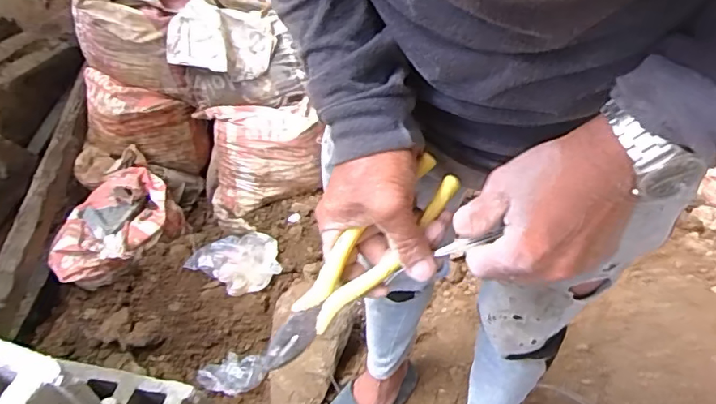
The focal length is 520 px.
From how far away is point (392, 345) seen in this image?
91.7 cm

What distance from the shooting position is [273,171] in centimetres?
131.8

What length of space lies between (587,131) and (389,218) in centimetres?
13.8

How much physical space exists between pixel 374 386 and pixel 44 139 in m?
1.472

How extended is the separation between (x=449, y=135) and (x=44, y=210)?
1.375 metres

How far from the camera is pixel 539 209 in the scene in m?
0.323

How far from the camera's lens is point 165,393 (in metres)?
1.044

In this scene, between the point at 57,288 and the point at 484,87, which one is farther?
the point at 57,288

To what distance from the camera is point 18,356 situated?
2.152 ft

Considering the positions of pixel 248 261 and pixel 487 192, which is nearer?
pixel 487 192

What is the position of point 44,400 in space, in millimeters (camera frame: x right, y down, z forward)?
(-375, 238, 626)

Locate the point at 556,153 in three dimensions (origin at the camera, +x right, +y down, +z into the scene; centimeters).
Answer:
(12.2, -3.0, 32.1)

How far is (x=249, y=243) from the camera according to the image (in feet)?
4.251

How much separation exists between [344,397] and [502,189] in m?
0.794

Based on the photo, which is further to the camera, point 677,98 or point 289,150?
point 289,150

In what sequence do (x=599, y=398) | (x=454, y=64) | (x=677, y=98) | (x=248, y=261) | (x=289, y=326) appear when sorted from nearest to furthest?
1. (x=677, y=98)
2. (x=454, y=64)
3. (x=289, y=326)
4. (x=599, y=398)
5. (x=248, y=261)

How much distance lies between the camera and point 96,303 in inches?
53.14

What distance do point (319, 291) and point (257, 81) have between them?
3.340 feet

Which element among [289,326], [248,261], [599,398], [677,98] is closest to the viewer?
[677,98]

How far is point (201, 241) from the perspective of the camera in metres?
1.416

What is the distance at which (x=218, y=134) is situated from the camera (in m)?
1.375

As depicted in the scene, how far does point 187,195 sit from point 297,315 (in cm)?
134.9

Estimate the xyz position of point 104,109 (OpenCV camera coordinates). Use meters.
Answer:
(-0.689, -0.250, 1.421)
